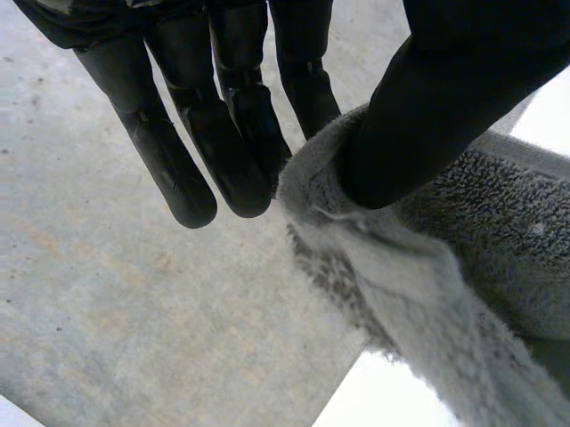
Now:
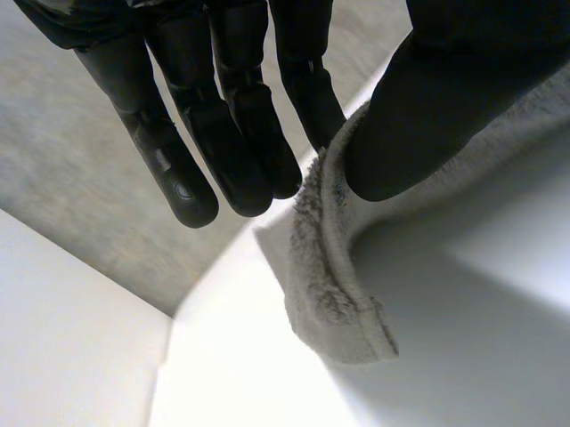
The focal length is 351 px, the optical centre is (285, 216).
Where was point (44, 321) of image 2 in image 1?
out of view
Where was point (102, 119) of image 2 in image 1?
[174, 353]
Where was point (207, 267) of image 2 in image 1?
out of view
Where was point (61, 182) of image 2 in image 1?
[134, 415]
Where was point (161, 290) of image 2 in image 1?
out of view
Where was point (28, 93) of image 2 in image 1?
[115, 337]
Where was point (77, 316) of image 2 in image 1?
out of view
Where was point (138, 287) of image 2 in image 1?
out of view
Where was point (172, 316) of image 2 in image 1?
out of view
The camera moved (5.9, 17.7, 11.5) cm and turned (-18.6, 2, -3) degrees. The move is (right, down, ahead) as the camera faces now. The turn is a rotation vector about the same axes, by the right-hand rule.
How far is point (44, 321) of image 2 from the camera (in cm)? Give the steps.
Same point in image 1: out of view, so can't triangulate
Estimated depth ≈ 42.3 cm
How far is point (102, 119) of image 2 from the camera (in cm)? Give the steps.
Same point in image 1: (174, 353)
Lens distortion: small
Corrected for the turn = (174, 353) rotated by (18.6, -2, 3) degrees = (164, 228)
Disparity in y = 228 - 119 = 109 px
Pixels from centre = 228 - 216 = 12 px
Depth = (focal length * move down - pixels from centre * move ahead) / disparity = (351 * 17.7 - 12 * 11.5) / 109 = (6212.7 - 138) / 109 = 6074.7 / 109 = 55.7 cm
